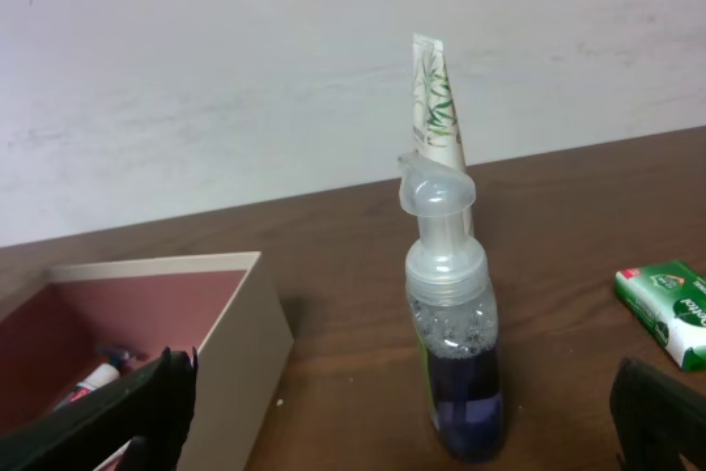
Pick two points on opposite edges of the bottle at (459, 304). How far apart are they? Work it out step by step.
True size ≈ 4.1 cm
Edge pixels: (412, 313), (494, 298)
Size in the image = √((494 − 412)² + (313 − 298)²) = 83 px
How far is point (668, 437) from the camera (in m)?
0.077
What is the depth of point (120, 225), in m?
0.599
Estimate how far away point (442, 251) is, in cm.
19.4
